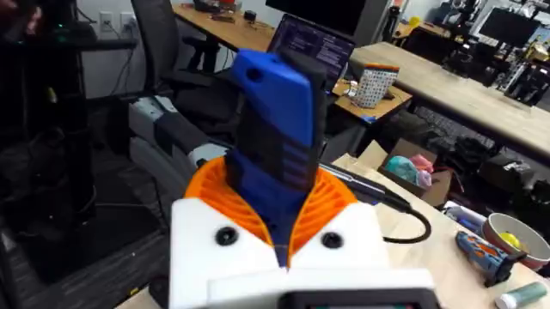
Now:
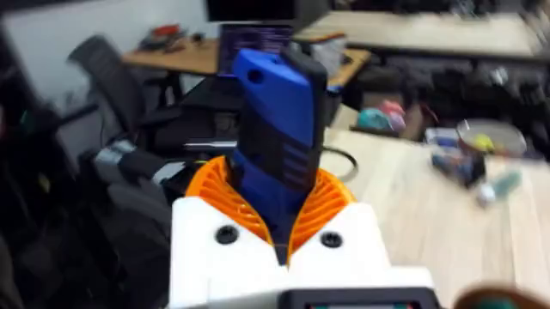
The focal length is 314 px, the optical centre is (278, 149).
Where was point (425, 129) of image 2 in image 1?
[447, 199]
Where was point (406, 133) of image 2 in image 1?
[428, 196]
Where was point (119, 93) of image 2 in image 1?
[158, 39]
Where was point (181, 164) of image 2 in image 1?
[222, 153]
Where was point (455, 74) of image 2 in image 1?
[478, 146]
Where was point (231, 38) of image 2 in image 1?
[290, 31]
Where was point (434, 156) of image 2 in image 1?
[460, 236]
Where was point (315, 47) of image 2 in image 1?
[366, 73]
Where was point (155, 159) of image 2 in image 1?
[196, 132]
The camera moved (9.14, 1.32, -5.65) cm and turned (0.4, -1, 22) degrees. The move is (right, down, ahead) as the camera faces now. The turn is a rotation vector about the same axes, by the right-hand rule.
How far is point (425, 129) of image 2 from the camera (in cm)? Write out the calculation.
In image 1: (447, 199)
Lens distortion: small
With the camera's turn undone = (447, 199) rotated by (-0.4, 1, -22) degrees = (461, 133)
Disparity in x = 461 - 425 = 36 px
Pixels from centre = 461 - 278 = 183 px
Depth = (focal length · move right - pixels from centre · move ahead) / disparity = (314 · 9.14 - 183 · (-5.65)) / 36 = (2869.96 - (-1033.95)) / 36 = 3903.91 / 36 = 108.4 cm
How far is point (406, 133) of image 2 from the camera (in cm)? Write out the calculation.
In image 1: (428, 196)
Lens distortion: small
With the camera's turn undone = (428, 196) rotated by (-0.4, 1, -22) degrees = (442, 137)
Disparity in x = 442 - 406 = 36 px
Pixels from centre = 442 - 278 = 164 px
Depth = (focal length · move right - pixels from centre · move ahead) / disparity = (314 · 9.14 - 164 · (-5.65)) / 36 = (2869.96 - (-926.6)) / 36 = 3796.56 / 36 = 105.5 cm
